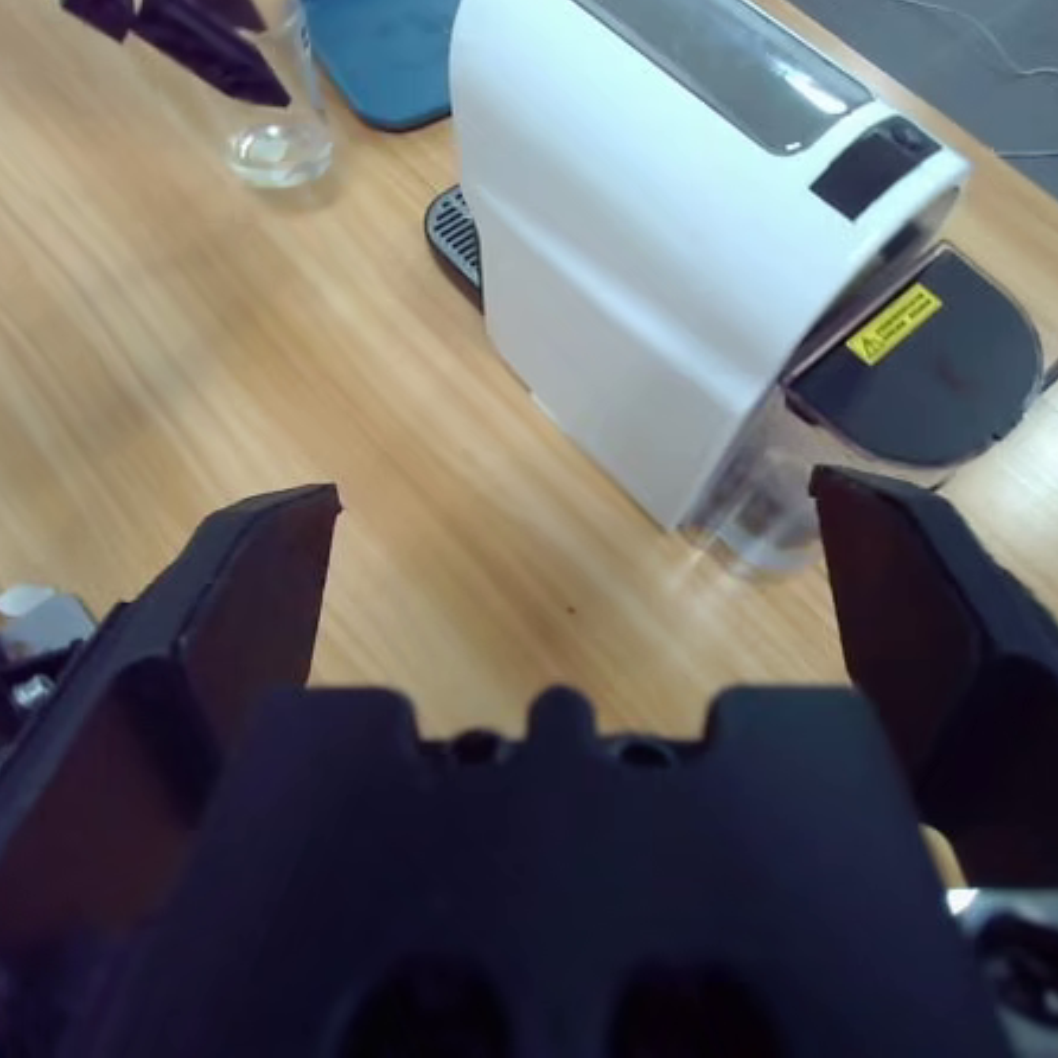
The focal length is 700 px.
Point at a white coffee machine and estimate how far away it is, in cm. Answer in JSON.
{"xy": [698, 202], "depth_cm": 24.6}
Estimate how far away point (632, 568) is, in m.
0.405
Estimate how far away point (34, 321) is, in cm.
43.7
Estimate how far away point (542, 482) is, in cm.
42.1
